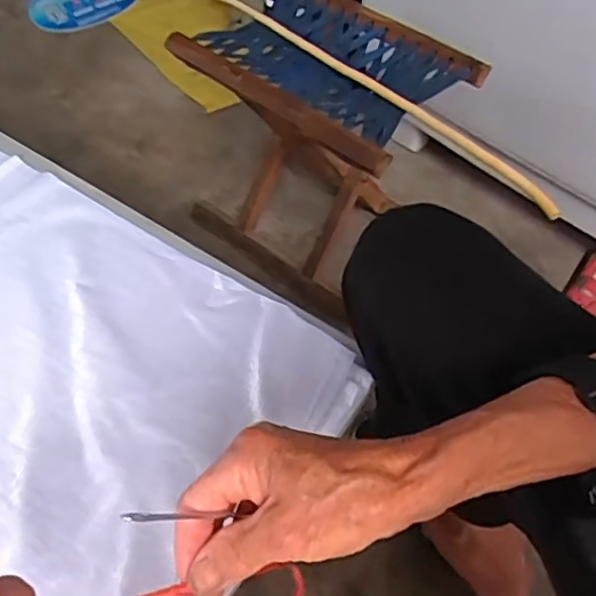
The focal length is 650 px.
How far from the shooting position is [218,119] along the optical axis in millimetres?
1060

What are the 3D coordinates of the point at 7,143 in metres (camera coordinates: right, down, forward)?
(-0.302, -0.162, 0.673)

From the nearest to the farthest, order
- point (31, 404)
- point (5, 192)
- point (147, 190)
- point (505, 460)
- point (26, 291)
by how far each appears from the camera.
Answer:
point (505, 460)
point (31, 404)
point (26, 291)
point (5, 192)
point (147, 190)

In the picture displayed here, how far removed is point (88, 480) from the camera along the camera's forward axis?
48.8 centimetres

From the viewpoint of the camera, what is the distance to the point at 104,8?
1.175m

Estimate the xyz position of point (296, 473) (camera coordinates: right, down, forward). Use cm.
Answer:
(-0.1, 7.9, 29.6)

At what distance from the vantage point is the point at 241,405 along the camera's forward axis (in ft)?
1.724

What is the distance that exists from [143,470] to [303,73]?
46.6cm

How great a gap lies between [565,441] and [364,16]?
58.7cm

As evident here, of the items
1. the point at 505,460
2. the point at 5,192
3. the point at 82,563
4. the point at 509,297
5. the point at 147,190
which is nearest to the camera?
the point at 505,460

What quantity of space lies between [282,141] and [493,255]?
18.72 inches

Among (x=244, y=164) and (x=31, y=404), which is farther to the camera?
(x=244, y=164)

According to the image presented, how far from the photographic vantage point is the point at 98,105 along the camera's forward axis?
107.1cm

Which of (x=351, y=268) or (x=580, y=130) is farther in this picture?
(x=580, y=130)

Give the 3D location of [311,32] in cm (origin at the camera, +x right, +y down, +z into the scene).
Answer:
(1.6, -31.0, 74.4)

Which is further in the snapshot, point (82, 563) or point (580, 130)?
point (580, 130)

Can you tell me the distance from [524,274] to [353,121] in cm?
31.3

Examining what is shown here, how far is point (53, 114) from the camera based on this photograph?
1078 millimetres

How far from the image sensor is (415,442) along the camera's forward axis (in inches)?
12.22

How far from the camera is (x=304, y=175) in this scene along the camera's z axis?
1000mm

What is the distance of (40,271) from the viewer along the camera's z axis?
1.931ft

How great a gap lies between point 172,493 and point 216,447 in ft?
0.154

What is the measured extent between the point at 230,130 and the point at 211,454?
26.68 inches
